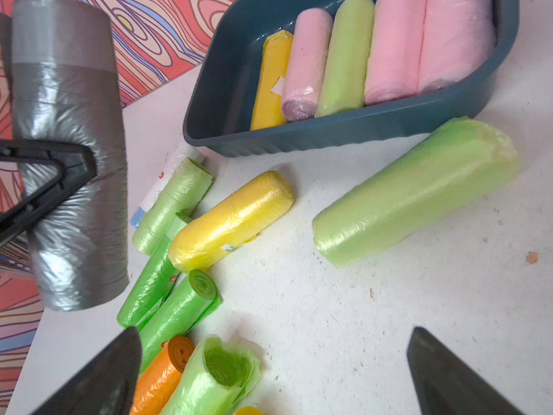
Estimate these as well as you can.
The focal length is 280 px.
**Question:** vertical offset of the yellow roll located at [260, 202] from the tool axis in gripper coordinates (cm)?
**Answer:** down 6.4

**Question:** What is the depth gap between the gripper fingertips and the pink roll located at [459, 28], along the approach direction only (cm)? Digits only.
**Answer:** 20.1

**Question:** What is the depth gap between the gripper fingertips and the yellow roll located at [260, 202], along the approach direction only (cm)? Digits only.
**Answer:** 19.7

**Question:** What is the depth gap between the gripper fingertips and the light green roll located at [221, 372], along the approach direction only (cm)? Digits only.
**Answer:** 9.2

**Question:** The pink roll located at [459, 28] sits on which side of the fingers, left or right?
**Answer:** right

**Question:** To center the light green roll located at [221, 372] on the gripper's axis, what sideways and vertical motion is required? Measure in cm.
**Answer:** left 4.8 and down 16.6

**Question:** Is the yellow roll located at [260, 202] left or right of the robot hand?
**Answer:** left

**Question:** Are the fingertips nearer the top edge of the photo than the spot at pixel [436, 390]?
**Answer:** yes

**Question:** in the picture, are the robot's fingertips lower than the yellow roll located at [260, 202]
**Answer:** yes

